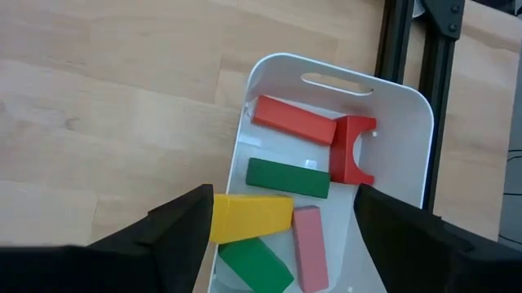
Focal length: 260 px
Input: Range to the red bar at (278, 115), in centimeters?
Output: 23.6
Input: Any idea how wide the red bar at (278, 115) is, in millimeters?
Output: 25
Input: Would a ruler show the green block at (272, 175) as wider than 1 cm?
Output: yep
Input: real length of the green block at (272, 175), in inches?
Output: 3.0
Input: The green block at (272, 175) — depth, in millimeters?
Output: 233
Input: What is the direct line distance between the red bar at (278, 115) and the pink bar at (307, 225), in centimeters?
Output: 10.2
